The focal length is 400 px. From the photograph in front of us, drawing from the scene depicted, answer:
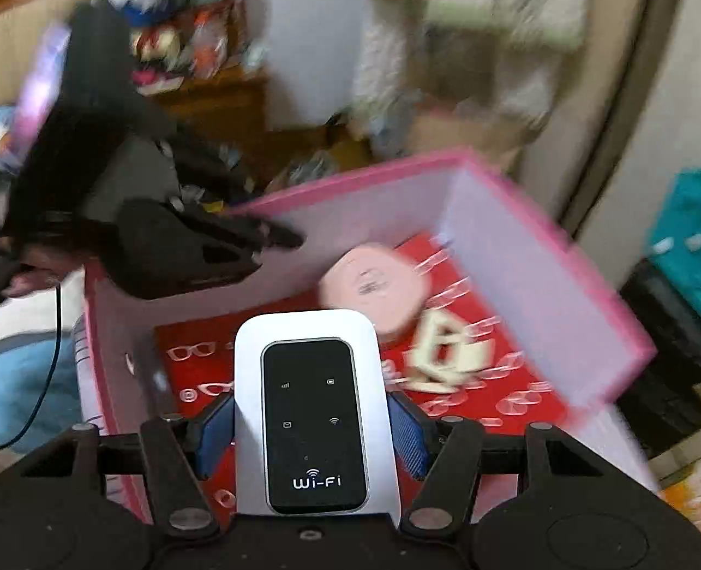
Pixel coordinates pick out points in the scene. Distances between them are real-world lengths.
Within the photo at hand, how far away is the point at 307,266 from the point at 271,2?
131.2 centimetres

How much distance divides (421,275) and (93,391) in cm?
27.8

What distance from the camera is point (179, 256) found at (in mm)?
171

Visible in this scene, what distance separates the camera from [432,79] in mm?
1420

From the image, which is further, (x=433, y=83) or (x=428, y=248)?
(x=433, y=83)

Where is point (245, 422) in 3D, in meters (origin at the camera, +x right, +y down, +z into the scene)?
(-0.033, 0.044, 0.122)

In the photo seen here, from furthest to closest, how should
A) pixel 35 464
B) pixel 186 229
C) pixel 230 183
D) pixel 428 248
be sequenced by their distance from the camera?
1. pixel 428 248
2. pixel 230 183
3. pixel 186 229
4. pixel 35 464

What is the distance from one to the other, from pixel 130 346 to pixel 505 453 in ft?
0.808

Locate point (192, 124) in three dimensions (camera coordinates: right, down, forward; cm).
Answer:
(-44.2, -47.1, 104.5)

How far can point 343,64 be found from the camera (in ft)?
4.802

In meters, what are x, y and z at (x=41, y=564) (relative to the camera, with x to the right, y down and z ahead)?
(-0.041, 0.038, 0.033)

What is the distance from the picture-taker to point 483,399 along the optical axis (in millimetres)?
274

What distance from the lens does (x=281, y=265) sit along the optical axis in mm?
300

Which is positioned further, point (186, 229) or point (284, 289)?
point (284, 289)

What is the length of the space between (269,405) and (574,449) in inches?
3.63

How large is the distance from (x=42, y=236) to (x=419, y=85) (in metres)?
1.494

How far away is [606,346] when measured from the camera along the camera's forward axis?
0.234m

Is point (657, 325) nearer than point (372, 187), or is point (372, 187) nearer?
point (372, 187)

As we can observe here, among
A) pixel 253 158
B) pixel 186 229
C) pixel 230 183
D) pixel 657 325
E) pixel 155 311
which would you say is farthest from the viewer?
pixel 253 158

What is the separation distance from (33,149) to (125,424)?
0.456 ft

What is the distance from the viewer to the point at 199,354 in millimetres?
273

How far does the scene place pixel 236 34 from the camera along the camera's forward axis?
1.028 m

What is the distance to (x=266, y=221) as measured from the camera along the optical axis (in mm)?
241
